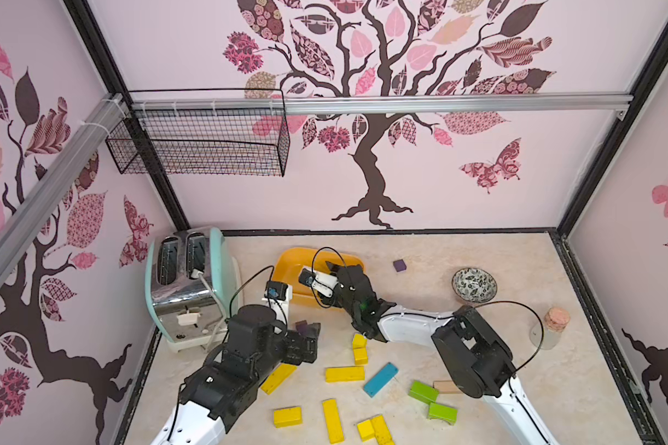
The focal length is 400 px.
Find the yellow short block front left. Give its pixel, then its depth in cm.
(294, 416), 85.7 cm
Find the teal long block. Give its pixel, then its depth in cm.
(372, 387), 91.4 cm
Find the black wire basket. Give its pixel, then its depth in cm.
(139, 144), 102.5 cm
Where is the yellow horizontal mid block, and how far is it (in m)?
(332, 374), 0.932 m
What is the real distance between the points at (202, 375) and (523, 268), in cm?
92.3
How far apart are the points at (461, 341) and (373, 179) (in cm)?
62.1
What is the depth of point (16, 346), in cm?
65.1
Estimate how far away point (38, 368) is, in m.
0.696
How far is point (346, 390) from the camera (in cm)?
91.4
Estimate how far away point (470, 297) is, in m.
1.072
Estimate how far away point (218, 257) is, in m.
0.928
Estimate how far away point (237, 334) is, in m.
0.561
